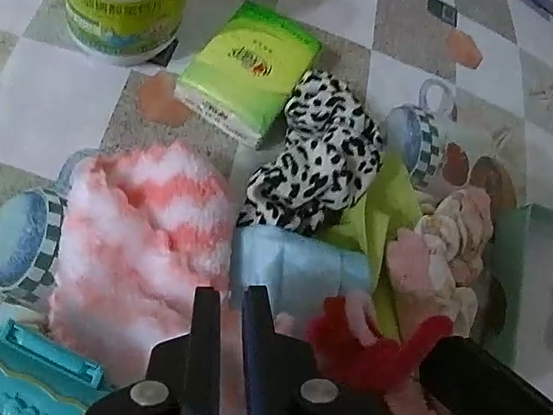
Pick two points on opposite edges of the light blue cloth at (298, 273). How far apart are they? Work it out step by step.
Physical span ≈ 2.7 cm
Endpoints: (286, 312), (310, 238)
Apparent span = sqrt((310 - 286)^2 + (312 - 238)^2) = 78 px
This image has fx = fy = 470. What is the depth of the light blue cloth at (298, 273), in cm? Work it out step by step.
Depth = focal length * physical span / apparent span = 470 * 2.7 / 78 = 16.3 cm
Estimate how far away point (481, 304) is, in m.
0.22
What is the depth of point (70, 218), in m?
0.16
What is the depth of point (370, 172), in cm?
19.0
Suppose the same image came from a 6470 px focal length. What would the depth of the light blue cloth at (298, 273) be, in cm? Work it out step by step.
Depth = focal length * physical span / apparent span = 6470 * 2.7 / 78 = 224.0 cm
